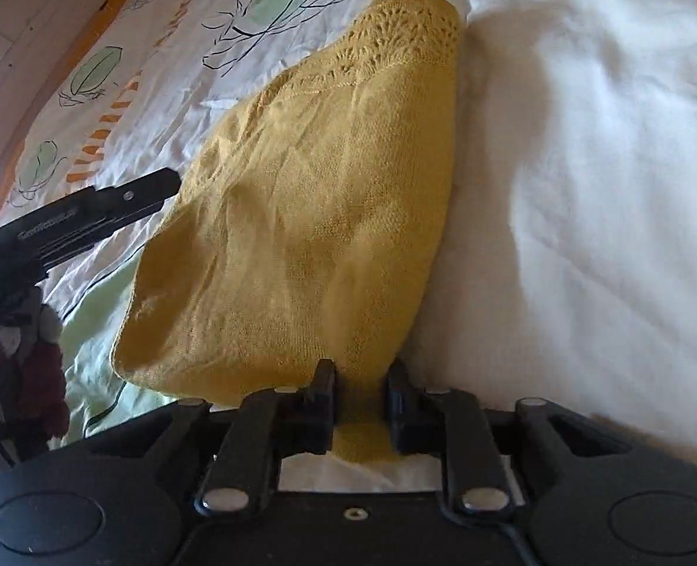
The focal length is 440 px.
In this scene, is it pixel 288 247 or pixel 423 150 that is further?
pixel 288 247

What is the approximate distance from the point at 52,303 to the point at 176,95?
0.30m

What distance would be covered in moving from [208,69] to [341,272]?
0.43 meters

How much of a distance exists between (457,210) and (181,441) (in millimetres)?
131

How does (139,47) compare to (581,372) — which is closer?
(581,372)

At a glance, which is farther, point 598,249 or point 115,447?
point 598,249

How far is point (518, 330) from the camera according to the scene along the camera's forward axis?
0.407ft

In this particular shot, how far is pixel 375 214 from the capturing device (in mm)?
165

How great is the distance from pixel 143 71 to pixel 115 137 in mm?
154

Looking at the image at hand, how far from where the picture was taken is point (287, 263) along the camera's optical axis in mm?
186

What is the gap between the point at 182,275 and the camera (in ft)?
0.79

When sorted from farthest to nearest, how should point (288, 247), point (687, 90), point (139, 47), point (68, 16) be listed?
1. point (68, 16)
2. point (139, 47)
3. point (288, 247)
4. point (687, 90)

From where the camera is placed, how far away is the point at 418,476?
126mm

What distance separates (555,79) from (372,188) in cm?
9.4

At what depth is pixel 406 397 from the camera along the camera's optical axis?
0.10 meters

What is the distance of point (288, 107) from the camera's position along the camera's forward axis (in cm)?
23.9

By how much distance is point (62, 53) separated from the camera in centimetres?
93.6

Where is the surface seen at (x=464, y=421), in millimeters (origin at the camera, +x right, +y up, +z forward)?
(23, -28, 82)

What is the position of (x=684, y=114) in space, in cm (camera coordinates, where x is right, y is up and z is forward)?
(10.5, 5.2, 10.0)

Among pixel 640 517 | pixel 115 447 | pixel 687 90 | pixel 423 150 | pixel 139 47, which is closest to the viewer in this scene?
pixel 640 517

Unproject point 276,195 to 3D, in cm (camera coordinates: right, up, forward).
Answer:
(-3.5, 4.2, 20.8)

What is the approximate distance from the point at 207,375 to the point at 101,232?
92mm

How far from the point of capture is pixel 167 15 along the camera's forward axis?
0.79 metres
